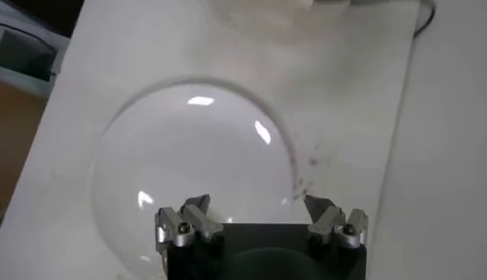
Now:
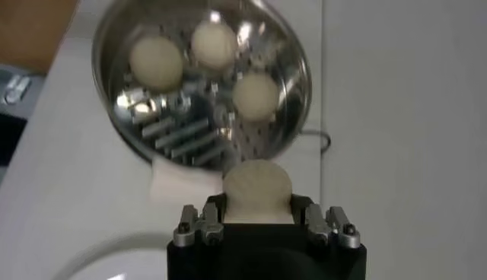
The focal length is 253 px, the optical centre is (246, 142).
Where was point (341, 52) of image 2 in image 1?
out of view
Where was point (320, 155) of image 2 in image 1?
[413, 39]
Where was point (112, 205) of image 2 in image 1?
[185, 44]
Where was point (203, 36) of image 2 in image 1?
out of view
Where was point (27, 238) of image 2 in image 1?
[108, 58]
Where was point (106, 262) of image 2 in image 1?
[179, 92]
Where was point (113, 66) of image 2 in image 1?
out of view
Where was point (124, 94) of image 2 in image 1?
out of view
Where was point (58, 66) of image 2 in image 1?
out of view
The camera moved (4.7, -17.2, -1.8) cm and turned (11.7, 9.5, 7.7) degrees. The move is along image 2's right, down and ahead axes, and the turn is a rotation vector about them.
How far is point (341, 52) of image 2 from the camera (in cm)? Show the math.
In image 1: out of view, so can't triangulate
Estimated depth ≈ 73.0 cm
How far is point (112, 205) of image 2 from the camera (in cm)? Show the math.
In image 1: (185, 44)
Lens distortion: small
Corrected for the turn = (185, 44) rotated by (-11.7, -9.5, -7.7) degrees = (133, 108)
Parallax in y = 108 − 205 = -97 px
Pixels from centre = 108 − 142 = -34 px
Depth = (focal length × move down − pixels from centre × move ahead) / parallax = (253 × (-17.2) − (-34) × (-1.8)) / (-97) = (-4351.6 − 61.2) / (-97) = -4412.8 / (-97) = 45.5 cm
